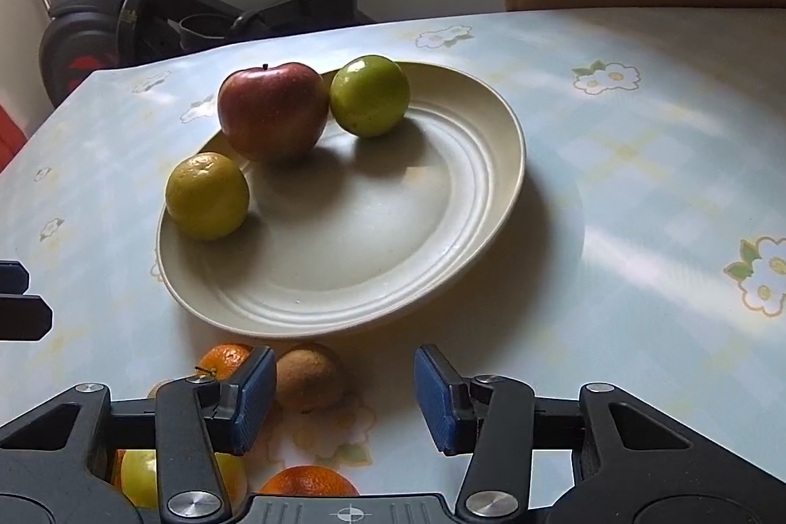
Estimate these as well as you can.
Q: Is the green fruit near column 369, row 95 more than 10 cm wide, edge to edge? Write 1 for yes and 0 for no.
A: 0
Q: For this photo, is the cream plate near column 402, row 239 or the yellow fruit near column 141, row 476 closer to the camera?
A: The yellow fruit
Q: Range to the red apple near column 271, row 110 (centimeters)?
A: Around 26.7 cm
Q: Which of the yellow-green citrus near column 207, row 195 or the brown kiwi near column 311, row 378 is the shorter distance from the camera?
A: The brown kiwi
